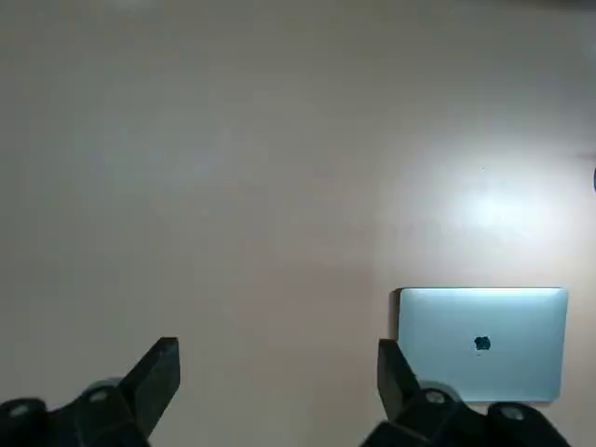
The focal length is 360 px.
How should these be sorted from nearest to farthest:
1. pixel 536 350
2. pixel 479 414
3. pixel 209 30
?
pixel 479 414, pixel 209 30, pixel 536 350

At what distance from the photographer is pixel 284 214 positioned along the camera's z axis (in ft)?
2.01

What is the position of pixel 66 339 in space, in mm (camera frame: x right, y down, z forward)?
(-402, 191, 617)

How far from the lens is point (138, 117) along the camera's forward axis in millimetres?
589

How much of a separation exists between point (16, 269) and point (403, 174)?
673 millimetres

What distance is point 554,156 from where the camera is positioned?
2.025ft

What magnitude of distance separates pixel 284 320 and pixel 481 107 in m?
0.49

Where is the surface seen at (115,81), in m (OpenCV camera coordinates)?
(-0.300, -0.239, 0.583)

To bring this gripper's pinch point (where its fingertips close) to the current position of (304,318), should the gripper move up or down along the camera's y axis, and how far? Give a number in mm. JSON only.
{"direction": "down", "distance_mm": 105}

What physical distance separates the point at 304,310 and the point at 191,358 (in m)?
0.21

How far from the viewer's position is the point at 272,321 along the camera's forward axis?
62.7cm

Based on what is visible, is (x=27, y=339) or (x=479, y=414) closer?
(x=479, y=414)

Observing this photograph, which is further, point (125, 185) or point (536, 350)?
point (536, 350)

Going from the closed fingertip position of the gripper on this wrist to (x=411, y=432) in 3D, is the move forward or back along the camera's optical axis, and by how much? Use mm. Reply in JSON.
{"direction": "back", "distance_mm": 78}

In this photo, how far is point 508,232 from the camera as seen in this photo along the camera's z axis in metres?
0.63

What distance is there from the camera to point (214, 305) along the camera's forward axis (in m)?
0.62

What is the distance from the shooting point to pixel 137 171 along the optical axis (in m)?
0.60

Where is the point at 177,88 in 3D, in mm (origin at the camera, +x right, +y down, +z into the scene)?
(-200, -229, 587)

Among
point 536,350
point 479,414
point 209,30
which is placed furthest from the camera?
point 536,350

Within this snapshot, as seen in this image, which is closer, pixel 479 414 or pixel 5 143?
pixel 479 414

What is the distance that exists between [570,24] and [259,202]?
1.954ft

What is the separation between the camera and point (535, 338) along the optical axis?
635mm

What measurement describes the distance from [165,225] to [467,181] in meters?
0.52

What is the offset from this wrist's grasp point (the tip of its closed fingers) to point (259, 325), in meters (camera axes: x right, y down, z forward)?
(-0.062, 0.118, 0.471)

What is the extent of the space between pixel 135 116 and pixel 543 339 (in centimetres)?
79.9

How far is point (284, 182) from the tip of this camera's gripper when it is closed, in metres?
0.47

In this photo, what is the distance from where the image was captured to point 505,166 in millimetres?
616
